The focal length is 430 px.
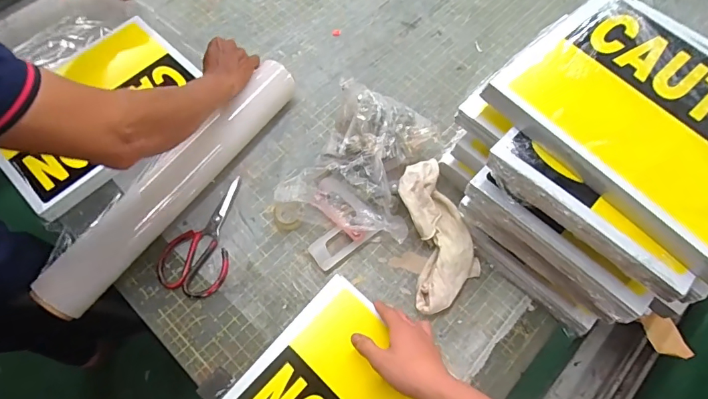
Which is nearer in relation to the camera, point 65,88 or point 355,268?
point 65,88

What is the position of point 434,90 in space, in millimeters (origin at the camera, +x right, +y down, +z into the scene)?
(156, -211, 834)

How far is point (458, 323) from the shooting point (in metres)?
0.655

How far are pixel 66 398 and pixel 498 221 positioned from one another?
1.408m

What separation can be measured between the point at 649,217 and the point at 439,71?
19.59 inches

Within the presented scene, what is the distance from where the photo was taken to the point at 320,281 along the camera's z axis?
0.675m

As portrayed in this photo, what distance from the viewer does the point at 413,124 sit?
0.736 m

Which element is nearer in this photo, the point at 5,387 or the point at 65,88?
the point at 65,88

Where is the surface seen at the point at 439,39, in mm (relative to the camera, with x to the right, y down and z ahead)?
(177, -332, 894)

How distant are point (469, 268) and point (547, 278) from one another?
10.8 cm

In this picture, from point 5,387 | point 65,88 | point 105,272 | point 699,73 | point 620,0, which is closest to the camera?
point 65,88

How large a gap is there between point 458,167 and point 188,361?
19.72 inches

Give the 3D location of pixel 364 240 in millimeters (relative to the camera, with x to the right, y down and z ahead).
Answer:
(17, 66, 688)

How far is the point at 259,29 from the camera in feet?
2.984

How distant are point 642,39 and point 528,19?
1.324 ft

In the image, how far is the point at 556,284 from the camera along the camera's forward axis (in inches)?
23.94

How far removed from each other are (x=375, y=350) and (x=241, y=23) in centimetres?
73.1

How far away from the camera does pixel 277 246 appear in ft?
2.314

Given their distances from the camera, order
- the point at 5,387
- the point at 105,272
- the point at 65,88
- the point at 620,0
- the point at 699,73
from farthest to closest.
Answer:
the point at 5,387
the point at 105,272
the point at 620,0
the point at 699,73
the point at 65,88

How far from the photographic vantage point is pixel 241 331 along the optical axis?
64.6cm

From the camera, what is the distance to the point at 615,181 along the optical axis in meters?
0.476

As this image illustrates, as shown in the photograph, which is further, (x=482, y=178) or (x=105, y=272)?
(x=105, y=272)

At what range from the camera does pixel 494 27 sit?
897 mm
